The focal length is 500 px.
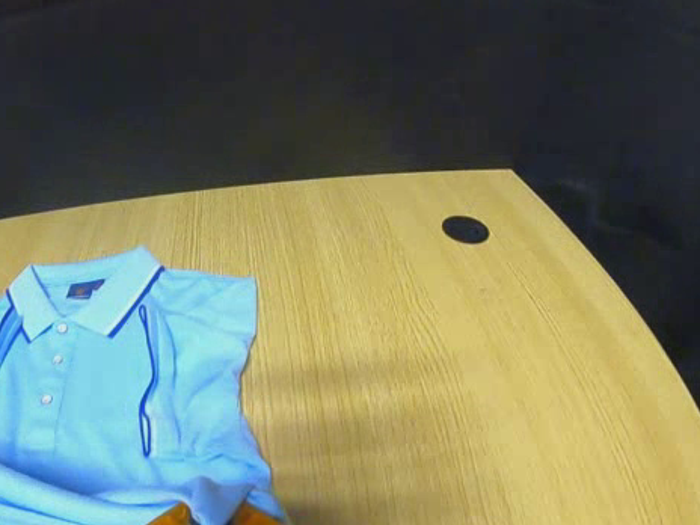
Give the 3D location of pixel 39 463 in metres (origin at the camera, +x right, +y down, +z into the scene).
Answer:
(-0.208, 0.162, 0.258)

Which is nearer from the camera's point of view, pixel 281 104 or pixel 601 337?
pixel 601 337

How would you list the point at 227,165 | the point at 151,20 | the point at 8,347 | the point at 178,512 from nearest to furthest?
the point at 178,512, the point at 8,347, the point at 151,20, the point at 227,165

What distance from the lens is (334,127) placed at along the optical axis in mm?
550

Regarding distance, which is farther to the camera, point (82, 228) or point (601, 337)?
point (82, 228)

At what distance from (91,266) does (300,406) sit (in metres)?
0.280

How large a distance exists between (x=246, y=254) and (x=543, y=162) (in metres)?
0.448

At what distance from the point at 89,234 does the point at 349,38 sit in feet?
1.273

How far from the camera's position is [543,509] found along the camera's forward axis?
270 millimetres

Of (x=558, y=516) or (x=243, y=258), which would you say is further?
(x=243, y=258)

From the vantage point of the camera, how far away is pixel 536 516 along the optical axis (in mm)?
265

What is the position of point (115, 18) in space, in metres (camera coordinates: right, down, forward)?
(-0.206, -0.282, 0.381)

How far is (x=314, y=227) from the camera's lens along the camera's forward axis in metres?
0.520

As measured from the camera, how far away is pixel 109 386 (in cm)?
32.4

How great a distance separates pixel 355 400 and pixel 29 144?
479 mm

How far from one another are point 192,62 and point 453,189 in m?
0.350

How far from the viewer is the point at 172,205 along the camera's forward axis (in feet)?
1.817

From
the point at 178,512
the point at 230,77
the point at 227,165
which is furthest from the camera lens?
the point at 227,165

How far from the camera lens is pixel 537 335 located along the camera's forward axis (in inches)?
15.79

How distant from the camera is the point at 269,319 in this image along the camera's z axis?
404mm

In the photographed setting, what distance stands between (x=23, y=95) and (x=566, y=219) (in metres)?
0.733

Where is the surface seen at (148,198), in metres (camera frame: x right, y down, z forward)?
(-0.249, -0.096, 0.566)

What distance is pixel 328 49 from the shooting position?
1.537 ft
